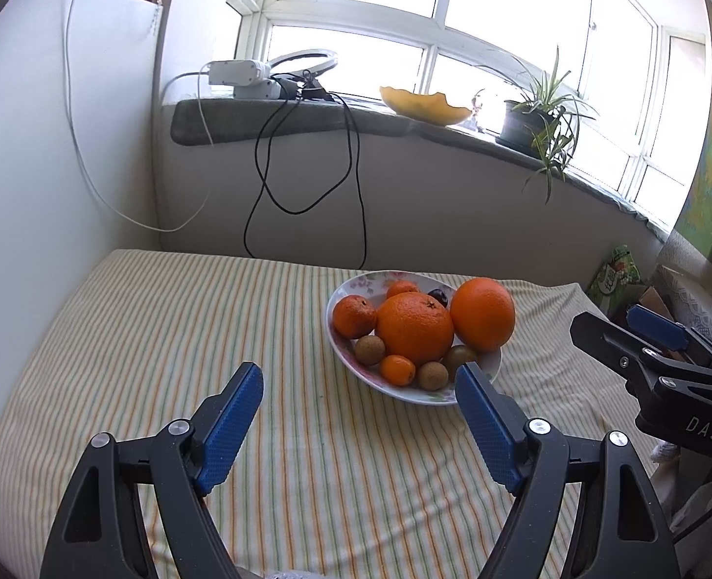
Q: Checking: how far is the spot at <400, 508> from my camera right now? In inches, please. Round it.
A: Around 6in.
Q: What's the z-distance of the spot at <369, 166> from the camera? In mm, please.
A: Roughly 484mm.
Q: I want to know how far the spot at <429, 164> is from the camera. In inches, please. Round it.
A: It's about 19in away.
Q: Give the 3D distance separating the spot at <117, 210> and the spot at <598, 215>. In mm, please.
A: About 1038mm.
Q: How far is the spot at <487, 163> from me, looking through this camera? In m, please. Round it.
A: The camera is 0.50m from the spot at <487, 163>.
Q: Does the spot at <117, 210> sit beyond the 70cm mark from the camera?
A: nope
